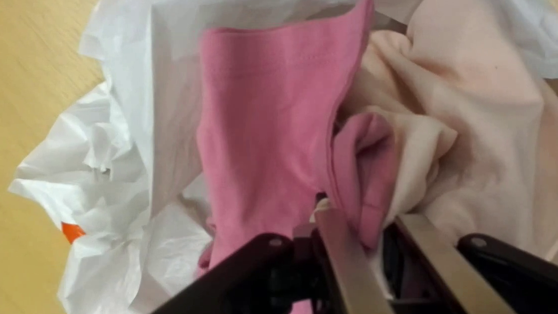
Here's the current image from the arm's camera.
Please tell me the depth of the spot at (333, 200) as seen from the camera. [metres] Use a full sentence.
The spot at (333, 200) sits 0.14 metres from the camera.

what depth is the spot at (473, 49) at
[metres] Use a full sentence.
From the lens, the spot at (473, 49) is about 0.17 metres away.

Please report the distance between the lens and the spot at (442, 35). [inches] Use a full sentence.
From the lens, the spot at (442, 35) is about 7 inches away.

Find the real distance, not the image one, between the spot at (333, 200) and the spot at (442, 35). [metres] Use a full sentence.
The vector from the spot at (333, 200) to the spot at (442, 35) has a length of 0.11 metres.

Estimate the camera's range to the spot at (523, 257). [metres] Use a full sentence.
From where the picture was taken, the spot at (523, 257) is about 0.11 metres away.

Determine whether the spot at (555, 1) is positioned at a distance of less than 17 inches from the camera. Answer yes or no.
yes

